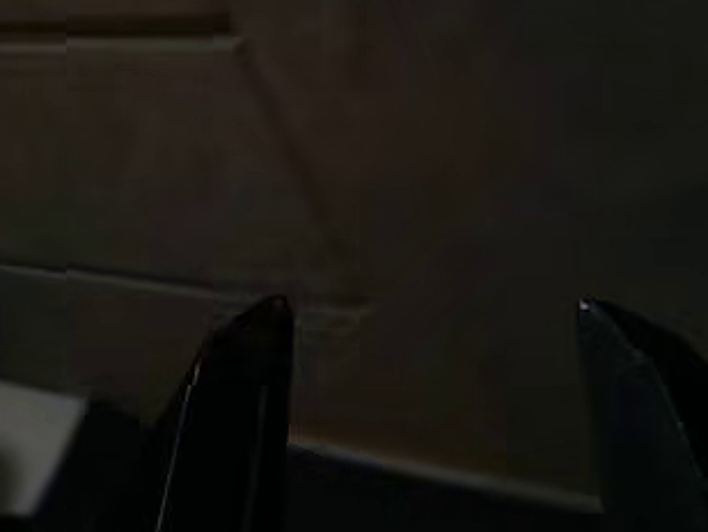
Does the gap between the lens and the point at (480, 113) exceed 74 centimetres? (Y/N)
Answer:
N
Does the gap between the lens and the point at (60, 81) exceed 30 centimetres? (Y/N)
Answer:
Y
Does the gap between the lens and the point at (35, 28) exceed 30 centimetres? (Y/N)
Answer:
Y
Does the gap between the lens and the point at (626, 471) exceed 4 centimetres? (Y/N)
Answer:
Y
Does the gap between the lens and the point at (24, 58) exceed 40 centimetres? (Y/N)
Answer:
Y
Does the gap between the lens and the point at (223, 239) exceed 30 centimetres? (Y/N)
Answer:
Y
